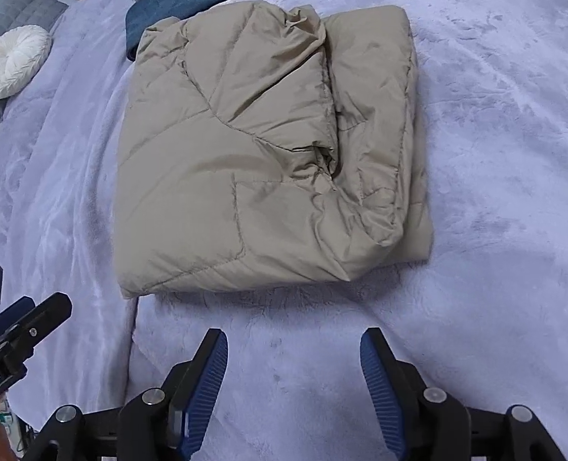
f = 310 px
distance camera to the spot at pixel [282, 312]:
10.3 in
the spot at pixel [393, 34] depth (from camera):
7.7 in
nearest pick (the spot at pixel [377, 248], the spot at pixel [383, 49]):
the spot at pixel [377, 248]
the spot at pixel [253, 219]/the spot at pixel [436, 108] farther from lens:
the spot at pixel [436, 108]
